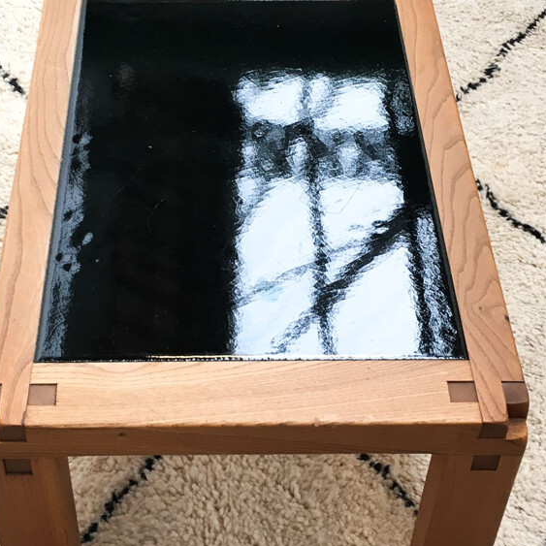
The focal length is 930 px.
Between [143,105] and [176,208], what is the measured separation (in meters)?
0.18

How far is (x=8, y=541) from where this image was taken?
3.09 feet

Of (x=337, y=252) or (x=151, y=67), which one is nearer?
(x=337, y=252)

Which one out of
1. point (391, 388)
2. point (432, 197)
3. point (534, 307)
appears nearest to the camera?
point (391, 388)

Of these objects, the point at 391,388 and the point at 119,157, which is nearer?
the point at 391,388

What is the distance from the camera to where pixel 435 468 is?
922mm

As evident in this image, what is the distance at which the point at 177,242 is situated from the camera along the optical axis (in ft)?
3.20

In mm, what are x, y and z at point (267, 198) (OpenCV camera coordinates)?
(-6, -82, 1025)

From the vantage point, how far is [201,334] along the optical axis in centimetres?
90

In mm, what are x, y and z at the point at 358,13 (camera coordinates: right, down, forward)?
(113, -345, 1249)

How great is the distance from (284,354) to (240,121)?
1.12 feet

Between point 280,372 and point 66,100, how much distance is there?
1.49 ft

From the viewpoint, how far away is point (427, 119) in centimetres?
110

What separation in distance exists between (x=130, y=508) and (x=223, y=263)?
0.36 meters

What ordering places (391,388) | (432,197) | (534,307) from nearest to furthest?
(391,388) < (432,197) < (534,307)

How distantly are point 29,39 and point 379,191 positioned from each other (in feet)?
3.09

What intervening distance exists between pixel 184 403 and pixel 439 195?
1.23 feet

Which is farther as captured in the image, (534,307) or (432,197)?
(534,307)

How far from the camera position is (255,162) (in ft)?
3.48

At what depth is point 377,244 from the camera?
3.22ft

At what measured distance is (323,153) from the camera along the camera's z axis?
1.08 meters

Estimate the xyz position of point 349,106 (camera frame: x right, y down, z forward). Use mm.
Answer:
(92, -201, 1131)

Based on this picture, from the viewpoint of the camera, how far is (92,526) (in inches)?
43.8
